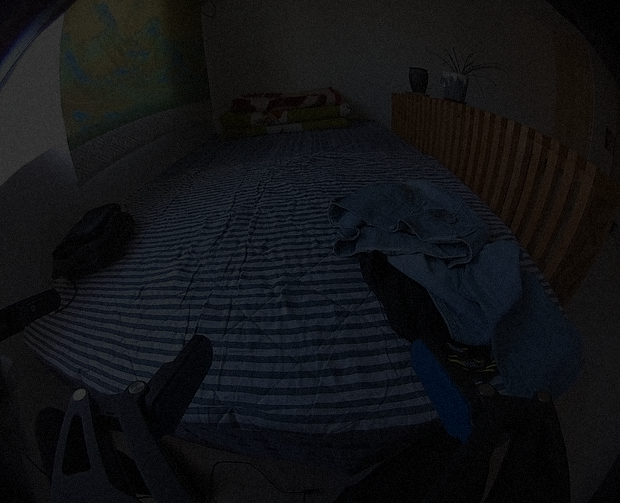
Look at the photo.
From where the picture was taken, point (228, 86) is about 1508 millimeters away.
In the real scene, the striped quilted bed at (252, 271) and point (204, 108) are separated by 1781 millimeters, point to point.
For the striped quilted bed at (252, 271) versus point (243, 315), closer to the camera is point (243, 315).
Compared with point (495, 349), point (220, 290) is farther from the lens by 166 millimeters.
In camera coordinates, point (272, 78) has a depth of 1474 millimeters.
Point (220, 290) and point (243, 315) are 72 millimeters apart.
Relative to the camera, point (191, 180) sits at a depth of 821 millimeters.
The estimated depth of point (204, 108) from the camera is 1447 millimeters.
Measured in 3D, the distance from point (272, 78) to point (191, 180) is 1338 millimeters.
